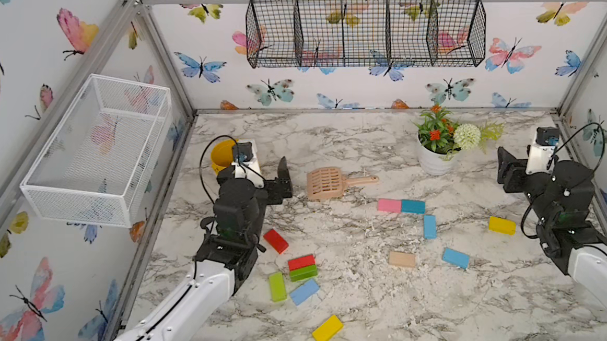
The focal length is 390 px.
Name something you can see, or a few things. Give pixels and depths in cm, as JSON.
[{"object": "teal building block", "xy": [459, 258], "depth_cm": 91.9}, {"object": "pale blue building block", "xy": [304, 291], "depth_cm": 87.6}, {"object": "green flat building block", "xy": [308, 271], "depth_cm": 87.8}, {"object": "red flat building block", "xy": [306, 260], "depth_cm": 92.7}, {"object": "artificial green flower plant", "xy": [438, 136], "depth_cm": 96.7}, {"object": "yellow long building block", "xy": [327, 329], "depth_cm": 82.6}]
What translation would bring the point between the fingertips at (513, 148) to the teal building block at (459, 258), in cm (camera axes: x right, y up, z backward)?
-9.3, -25.7, -8.3
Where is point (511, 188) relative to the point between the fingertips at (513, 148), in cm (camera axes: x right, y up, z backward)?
-3.0, -7.9, 6.6
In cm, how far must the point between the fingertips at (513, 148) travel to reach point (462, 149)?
15.2
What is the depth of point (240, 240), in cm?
64.2
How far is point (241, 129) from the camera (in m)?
1.192
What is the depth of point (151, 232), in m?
1.029
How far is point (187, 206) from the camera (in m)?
1.019
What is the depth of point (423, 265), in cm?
91.9
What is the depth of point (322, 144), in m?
1.151
